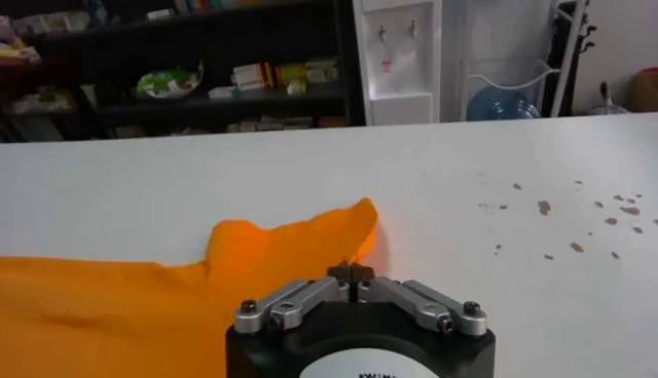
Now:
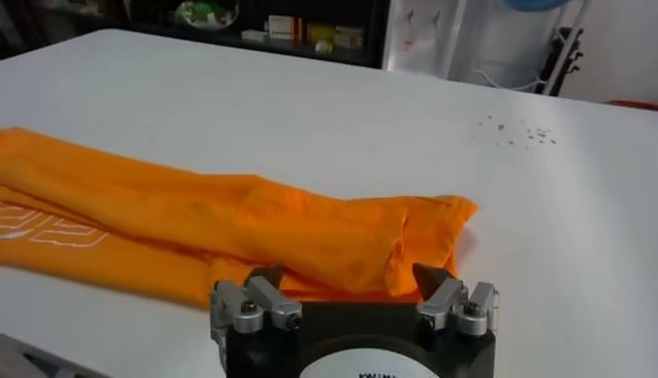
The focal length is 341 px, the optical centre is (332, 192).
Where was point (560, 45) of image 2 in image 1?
[567, 24]
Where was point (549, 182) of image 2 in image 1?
out of view
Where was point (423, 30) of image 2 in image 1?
[399, 44]
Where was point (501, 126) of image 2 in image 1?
[543, 204]
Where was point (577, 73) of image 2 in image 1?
[592, 49]
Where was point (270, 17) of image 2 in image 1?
[236, 70]
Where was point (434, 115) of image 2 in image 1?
[417, 205]
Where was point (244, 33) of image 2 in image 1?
[211, 92]
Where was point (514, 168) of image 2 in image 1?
[610, 329]
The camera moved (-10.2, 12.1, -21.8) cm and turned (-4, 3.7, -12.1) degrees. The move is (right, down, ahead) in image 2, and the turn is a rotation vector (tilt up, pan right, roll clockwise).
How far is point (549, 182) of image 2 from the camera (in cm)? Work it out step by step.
Same point in image 1: out of view, so can't triangulate
Estimated depth ≈ 40.0 cm
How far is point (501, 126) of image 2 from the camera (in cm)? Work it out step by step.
Same point in image 1: (543, 204)
Lens distortion: small
Corrected for the turn = (543, 204) rotated by (4, -3.7, 12.1) degrees = (509, 220)
Shift in y = 220 - 126 = 94 px
Pixels from centre = 220 - 192 = 28 px
Depth = (focal length × move down - pixels from centre × move ahead) / shift = (341 × 12.1 - 28 × (-21.8)) / 94 = (4126.1 - (-610.4)) / 94 = 4736.5 / 94 = 50.4 cm
